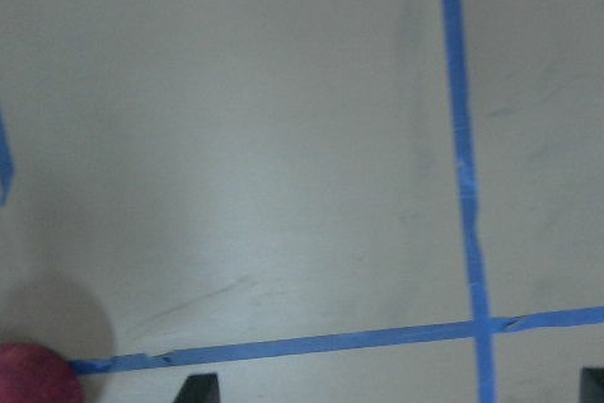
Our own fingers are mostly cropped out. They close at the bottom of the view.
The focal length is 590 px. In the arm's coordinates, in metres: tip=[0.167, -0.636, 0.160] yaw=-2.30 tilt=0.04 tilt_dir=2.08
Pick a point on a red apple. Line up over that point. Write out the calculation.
Red apple: at (12, 397)
Going straight down, the gripper lands at: (378, 235)
Gap right in the picture ≈ -0.182 m
Gap up in the picture ≈ -0.068 m
Picture right, in the arm's axes = (cos(yaw), sin(yaw)) = (cos(-2.30), sin(-2.30)) = (-0.666, -0.746)
Picture up, in the arm's axes = (-sin(yaw), cos(yaw)) = (0.746, -0.666)
Move = gap right · picture right + gap up · picture up = -0.182 · (-0.666, -0.746) + (-0.068) · (0.746, -0.666) = (0.070, 0.181) m
Goal = tip + move = (0.167, -0.636) + (0.070, 0.181) = (0.237, -0.455) m
Length of the move = √(0.070² + 0.181²) = 0.194 m
Lined up before moving (within 0.02 m)? 0.194 ≥ 0.02, so no
